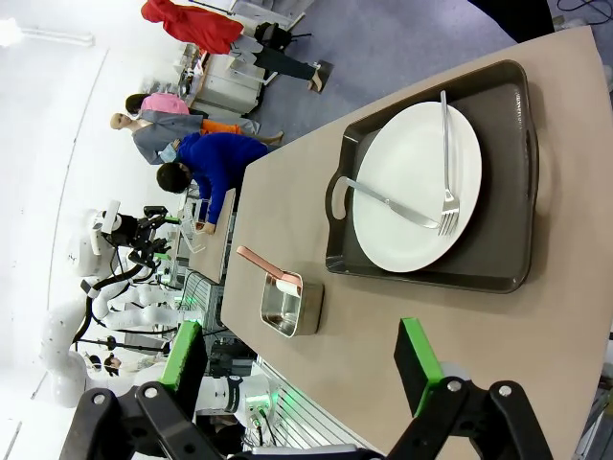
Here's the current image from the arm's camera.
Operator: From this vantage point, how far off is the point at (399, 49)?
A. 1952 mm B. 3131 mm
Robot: A
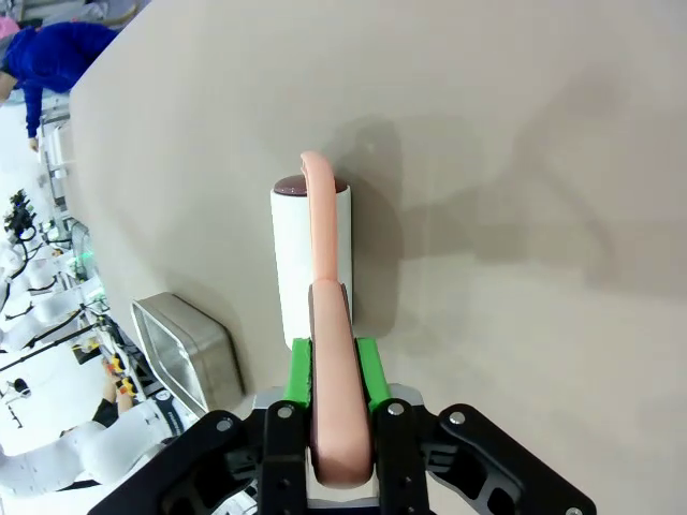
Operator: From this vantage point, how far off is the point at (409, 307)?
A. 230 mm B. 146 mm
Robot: A
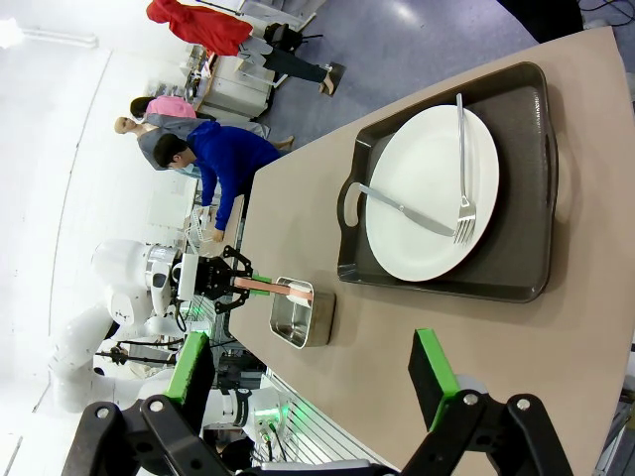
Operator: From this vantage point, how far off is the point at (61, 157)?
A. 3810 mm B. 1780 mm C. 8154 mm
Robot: A
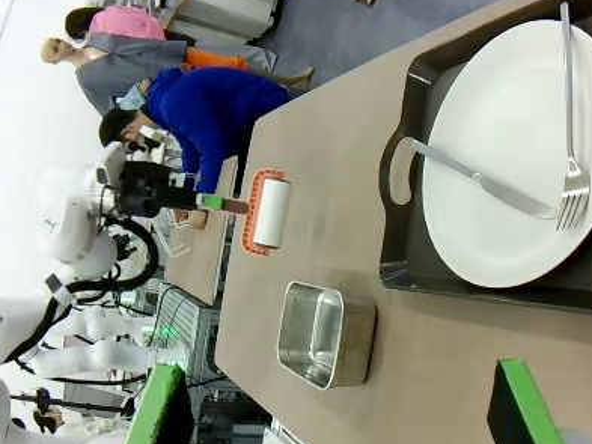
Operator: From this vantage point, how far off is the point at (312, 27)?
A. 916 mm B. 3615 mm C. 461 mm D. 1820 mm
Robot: B
